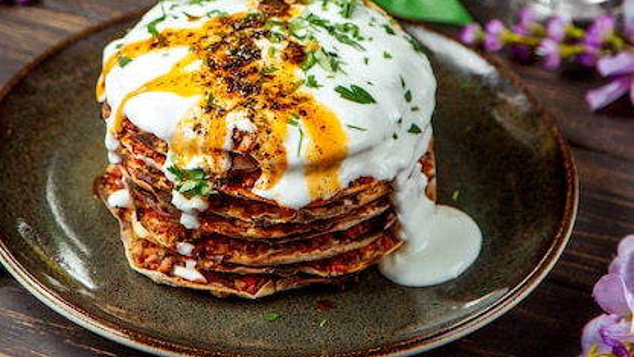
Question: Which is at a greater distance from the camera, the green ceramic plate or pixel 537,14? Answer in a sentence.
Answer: Of the green ceramic plate and pixel 537,14, the one with the larger depth is pixel 537,14.

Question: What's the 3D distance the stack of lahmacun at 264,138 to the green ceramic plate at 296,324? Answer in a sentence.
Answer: A straight line from the stack of lahmacun at 264,138 to the green ceramic plate at 296,324 would be 8.3 cm long.

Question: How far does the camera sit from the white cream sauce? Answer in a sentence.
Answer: The distance between the camera and the white cream sauce comes out to 93.9 cm.

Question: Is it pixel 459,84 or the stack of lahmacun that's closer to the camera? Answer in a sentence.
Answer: Comparing pixel 459,84 and the stack of lahmacun, the smaller distance from the camera belongs to the stack of lahmacun.

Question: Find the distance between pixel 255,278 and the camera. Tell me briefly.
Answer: The z-distance from the camera to pixel 255,278 is 96.1 cm.

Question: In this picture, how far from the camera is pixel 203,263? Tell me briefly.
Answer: Pixel 203,263 appears at a camera distance of 95.8 cm.

